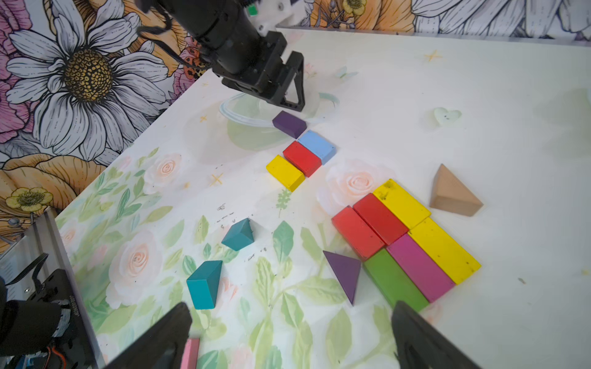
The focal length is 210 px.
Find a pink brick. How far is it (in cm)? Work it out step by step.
Pixel: (429, 278)
Opposite edges: (408, 276), (430, 258)
Span in the image = sqrt((430 - 408)^2 + (276 - 258)^2) = 28 px
Real span: about 2.9 cm
Depth = focal length * real span / span in the image = 210 * 2.9 / 28 = 21.8 cm
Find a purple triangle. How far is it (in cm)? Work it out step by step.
Pixel: (345, 265)
Opposite edges: (337, 278), (360, 265)
Span in the image = sqrt((360 - 337)^2 + (278 - 265)^2) = 26 px
Real span: about 2.8 cm
Depth = focal length * real span / span in the image = 210 * 2.8 / 26 = 22.6 cm
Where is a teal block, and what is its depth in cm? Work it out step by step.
Pixel: (204, 279)
Opposite edges: (186, 281), (218, 286)
Span in the image = sqrt((218 - 186)^2 + (286 - 281)^2) = 32 px
Real span: about 4.0 cm
Depth = focal length * real span / span in the image = 210 * 4.0 / 32 = 26.2 cm
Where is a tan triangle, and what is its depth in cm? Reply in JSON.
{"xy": [452, 197], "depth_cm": 21.9}
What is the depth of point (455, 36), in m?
0.381
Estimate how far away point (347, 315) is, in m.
0.222
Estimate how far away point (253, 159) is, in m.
0.373
